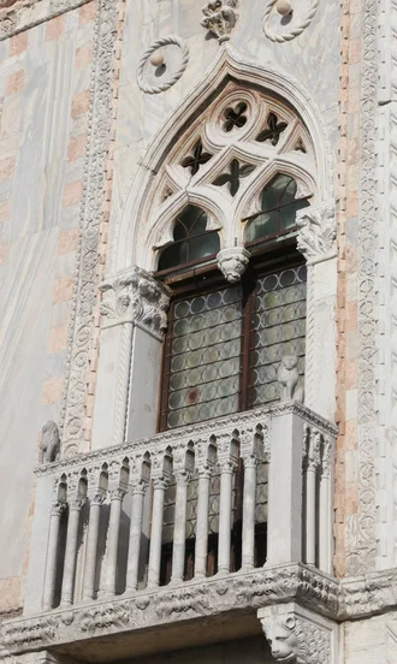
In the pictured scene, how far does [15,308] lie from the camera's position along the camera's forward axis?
43.0ft

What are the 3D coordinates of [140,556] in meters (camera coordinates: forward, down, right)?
(10.94, 1.52, -0.39)

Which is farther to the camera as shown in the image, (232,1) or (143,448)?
(232,1)

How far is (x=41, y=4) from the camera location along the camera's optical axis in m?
14.5

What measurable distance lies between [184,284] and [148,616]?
314cm

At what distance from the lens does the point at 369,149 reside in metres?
11.5

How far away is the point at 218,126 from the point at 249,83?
0.43m

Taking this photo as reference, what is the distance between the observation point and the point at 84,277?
1273 centimetres

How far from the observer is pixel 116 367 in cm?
1212

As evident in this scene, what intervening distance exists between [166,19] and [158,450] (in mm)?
4214

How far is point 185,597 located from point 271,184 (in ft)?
11.8

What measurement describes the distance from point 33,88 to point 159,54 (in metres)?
1.45

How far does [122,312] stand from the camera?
12.3m

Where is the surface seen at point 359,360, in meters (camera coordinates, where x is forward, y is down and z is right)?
(10.89, 0.19, 1.08)

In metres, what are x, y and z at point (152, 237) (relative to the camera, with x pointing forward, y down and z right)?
(12.66, -0.74, -0.36)

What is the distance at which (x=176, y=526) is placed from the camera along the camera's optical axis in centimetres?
1058

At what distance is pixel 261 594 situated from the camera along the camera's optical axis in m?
9.85

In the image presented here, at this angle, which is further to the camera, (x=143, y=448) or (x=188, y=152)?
(x=188, y=152)

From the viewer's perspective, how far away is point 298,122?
12211mm

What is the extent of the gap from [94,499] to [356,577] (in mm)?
1953

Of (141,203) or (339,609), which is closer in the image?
(339,609)
